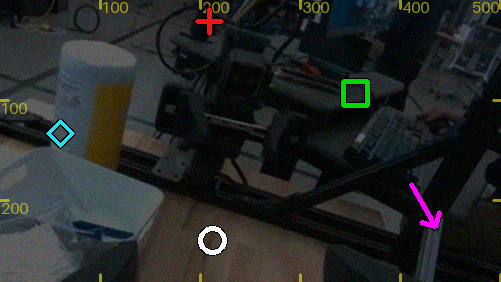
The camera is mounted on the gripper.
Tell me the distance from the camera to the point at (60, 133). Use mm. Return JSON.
{"result_mm": 619}
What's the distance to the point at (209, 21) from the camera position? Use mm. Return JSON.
{"result_mm": 1069}
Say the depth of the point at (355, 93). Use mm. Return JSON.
{"result_mm": 1140}
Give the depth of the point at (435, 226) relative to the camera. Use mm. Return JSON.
{"result_mm": 727}
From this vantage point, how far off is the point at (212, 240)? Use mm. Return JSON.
{"result_mm": 665}
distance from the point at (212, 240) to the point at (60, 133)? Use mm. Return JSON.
{"result_mm": 274}
